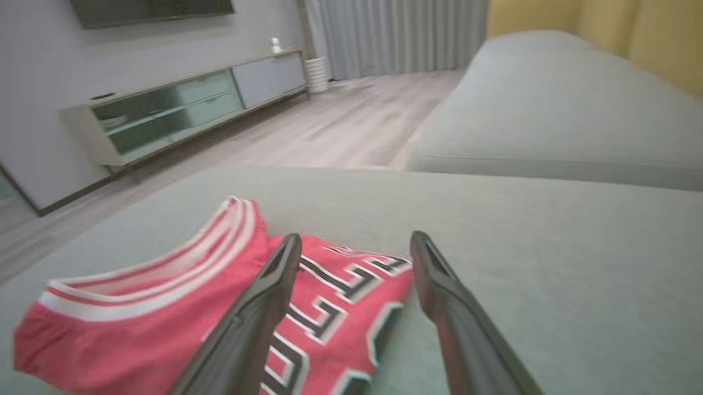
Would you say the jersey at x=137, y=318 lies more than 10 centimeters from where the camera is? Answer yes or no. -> yes
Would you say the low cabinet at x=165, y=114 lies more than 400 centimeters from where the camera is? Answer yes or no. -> no
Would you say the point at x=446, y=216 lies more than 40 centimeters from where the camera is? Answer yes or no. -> no
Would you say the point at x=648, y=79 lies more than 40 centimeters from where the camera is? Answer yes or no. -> yes
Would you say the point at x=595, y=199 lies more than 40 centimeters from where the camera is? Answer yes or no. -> no
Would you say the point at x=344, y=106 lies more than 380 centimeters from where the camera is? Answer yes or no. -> no
